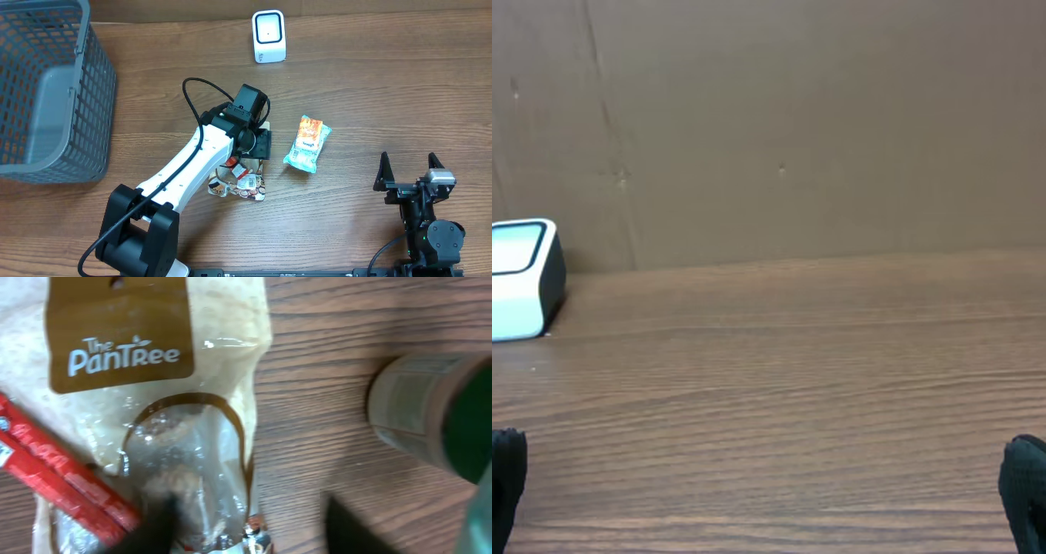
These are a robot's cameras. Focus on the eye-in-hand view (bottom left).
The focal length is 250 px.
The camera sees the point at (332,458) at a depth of 0.181 m.
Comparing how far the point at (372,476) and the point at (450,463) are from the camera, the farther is the point at (372,476).
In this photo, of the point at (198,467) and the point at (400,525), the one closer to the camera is the point at (198,467).
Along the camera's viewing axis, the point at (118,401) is 0.121 m out.
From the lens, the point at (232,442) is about 0.143 m away.
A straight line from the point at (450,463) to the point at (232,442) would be 0.110 m long.
